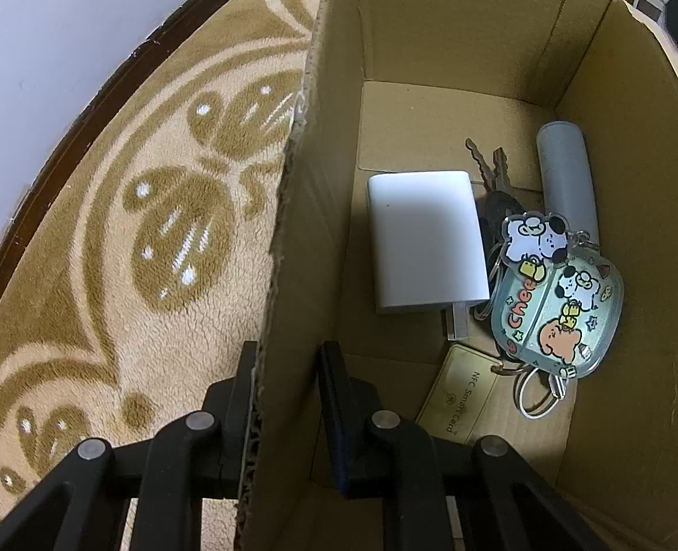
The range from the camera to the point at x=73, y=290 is 0.21 m.
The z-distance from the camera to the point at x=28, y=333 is 0.20 m.
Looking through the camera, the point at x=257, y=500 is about 0.07 m away.
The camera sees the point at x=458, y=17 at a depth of 0.14 m.
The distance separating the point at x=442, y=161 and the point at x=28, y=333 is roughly 0.32 m.
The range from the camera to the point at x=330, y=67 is 0.10 m.
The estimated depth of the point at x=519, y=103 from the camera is 0.19 m.
